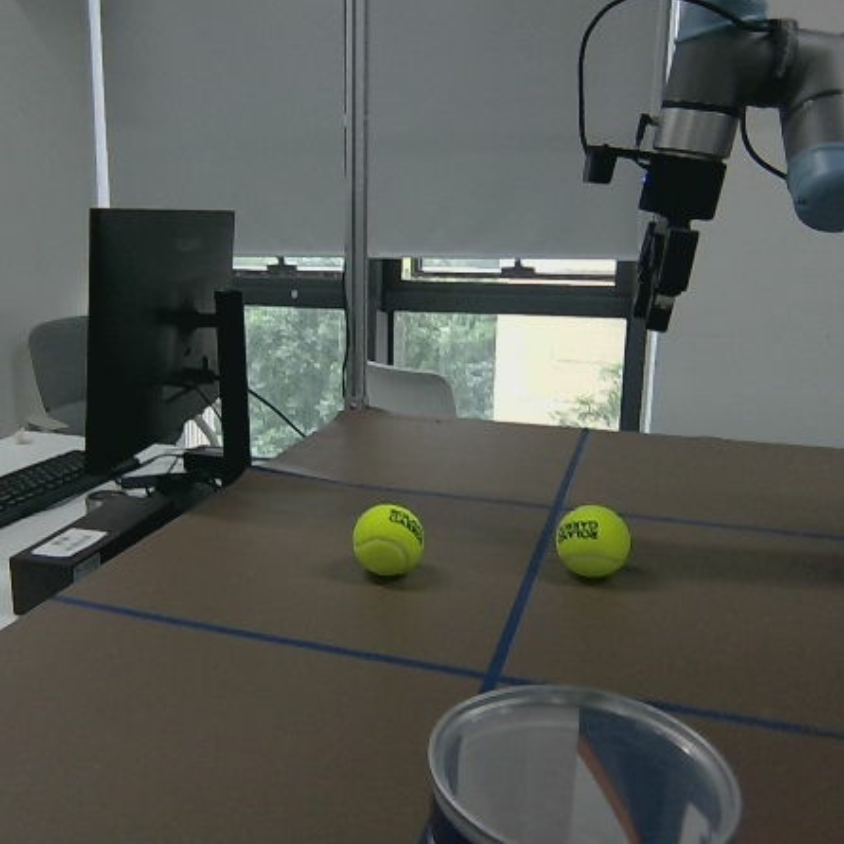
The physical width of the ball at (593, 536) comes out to 6.8 cm.
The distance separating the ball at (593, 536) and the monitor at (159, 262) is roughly 65.9 cm.
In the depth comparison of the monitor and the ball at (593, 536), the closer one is the ball.
